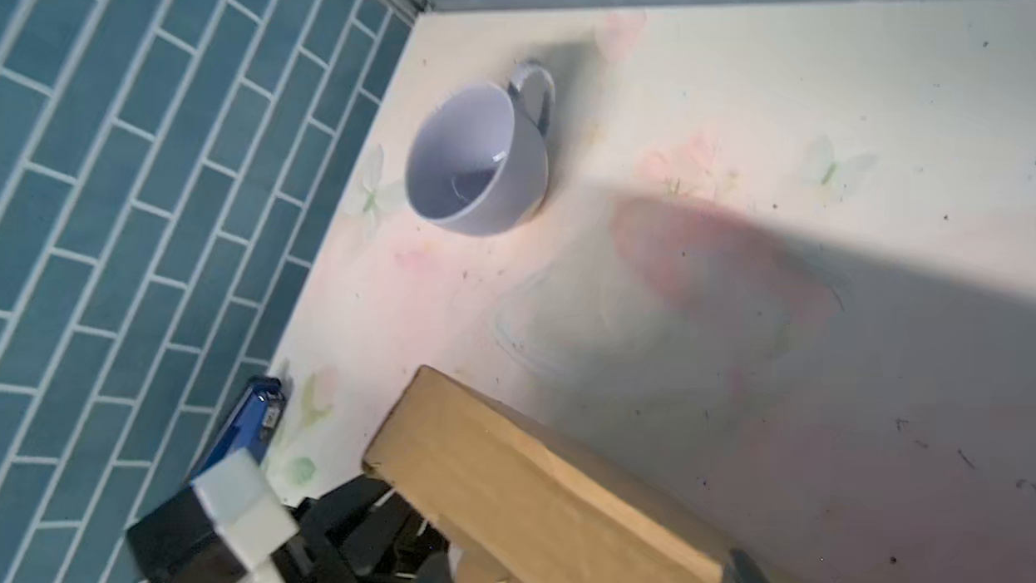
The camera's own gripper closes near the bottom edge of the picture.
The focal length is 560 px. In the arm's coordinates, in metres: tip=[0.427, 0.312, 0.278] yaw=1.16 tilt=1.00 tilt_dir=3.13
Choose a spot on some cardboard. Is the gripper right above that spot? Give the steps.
Cardboard: pixel (604, 560)
Where the gripper would land: (836, 544)
Error right in the picture ≈ -0.048 m
Error up in the picture ≈ -0.002 m
Picture right, in the arm's axes = (cos(yaw), sin(yaw)) = (cos(1.16), sin(1.16)) = (0.399, 0.917)
Picture up, in the arm's axes = (-sin(yaw), cos(yaw)) = (-0.917, 0.399)
Move = error right · picture right + error up · picture up = -0.048 · (0.399, 0.917) + (-0.002) · (-0.917, 0.399) = (-0.017, -0.045) m
Goal = tip + move = (0.427, 0.312) + (-0.017, -0.045) = (0.410, 0.267) m
Length of the move = √((-0.017)² + (-0.045)²) = 0.048 m
Lined up (within 0.02 m)? 0.048 ≥ 0.02, so no
